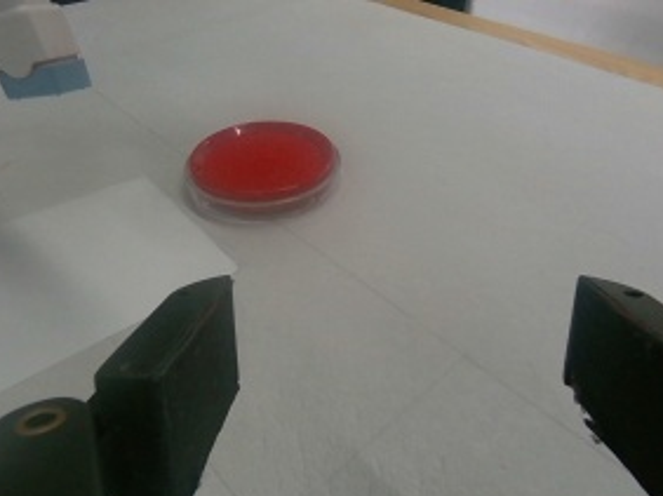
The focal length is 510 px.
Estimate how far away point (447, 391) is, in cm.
17.7
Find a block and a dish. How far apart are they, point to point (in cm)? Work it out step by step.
Block: at (36, 52), depth: about 14.4 cm
Dish: at (262, 161), depth: about 26.3 cm
Difference across the image: about 4.3 cm
Depth difference = 26.3 - 14.4 = 11.9 cm
Distance = sqrt(difference across the image^2 + depth difference^2) = sqrt(4.3^2 + 11.9^2) = 12.7 cm
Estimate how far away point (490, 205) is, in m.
0.258
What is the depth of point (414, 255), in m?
0.230
